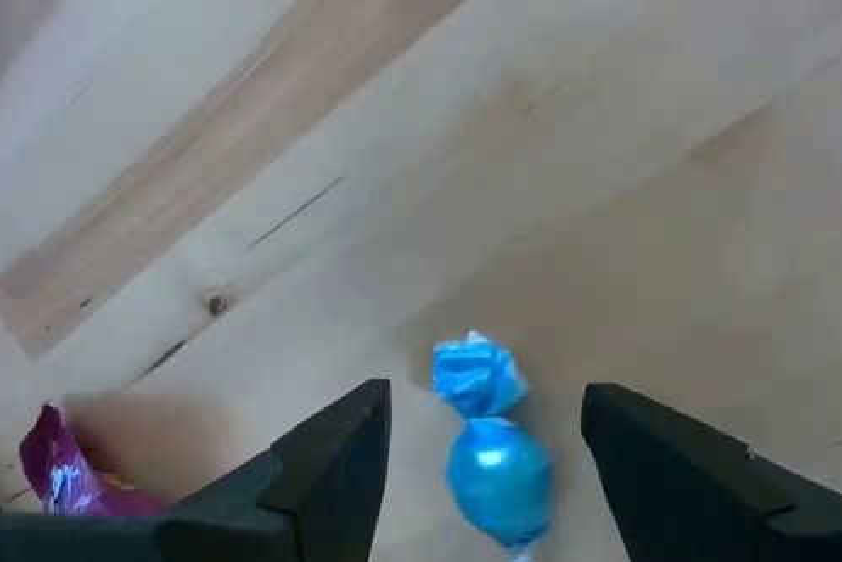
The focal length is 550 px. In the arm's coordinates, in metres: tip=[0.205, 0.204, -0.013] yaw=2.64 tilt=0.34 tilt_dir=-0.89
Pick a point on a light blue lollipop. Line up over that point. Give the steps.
Light blue lollipop: at (488, 462)
Going straight down, the gripper lands at: (501, 406)
Gap right in the image ≈ 0.000 m
Gap up in the image ≈ -0.008 m
Image right, in the arm's axes = (cos(yaw), sin(yaw)) = (cos(2.64), sin(2.64)) = (-0.877, 0.481)
Image up, in the arm's axes = (-sin(yaw), cos(yaw)) = (-0.481, -0.877)
Move = gap right * image right + gap up * image up = 0.000 * (-0.877, 0.481) + (-0.008) * (-0.481, -0.877) = (0.004, 0.007) m
Goal = tip + move = (0.205, 0.204) + (0.004, 0.007) = (0.209, 0.211) m
Distance to move = sqrt(0.004^2 + 0.007^2) = 0.008 m
Lined up already (within 0.02 m)? 0.008 < 0.02, so yes
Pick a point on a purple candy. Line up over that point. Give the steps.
Purple candy: at (65, 476)
Going straight down, the gripper lands at: (501, 406)
Gap right in the image ≈ -0.114 m
Gap up in the image ≈ -0.032 m
Image right, in the arm's axes = (cos(yaw), sin(yaw)) = (cos(2.64), sin(2.64)) = (-0.877, 0.481)
Image up, in the arm's axes = (-sin(yaw), cos(yaw)) = (-0.481, -0.877)
Move = gap right * image right + gap up * image up = -0.114 * (-0.877, 0.481) + (-0.032) * (-0.481, -0.877) = (0.115, -0.027) m
Goal = tip + move = (0.205, 0.204) + (0.115, -0.027) = (0.320, 0.177) m
Distance to move = sqrt(0.115^2 + (-0.027)^2) = 0.118 m
Lined up already (within 0.02 m)? 0.118 >= 0.02, so no
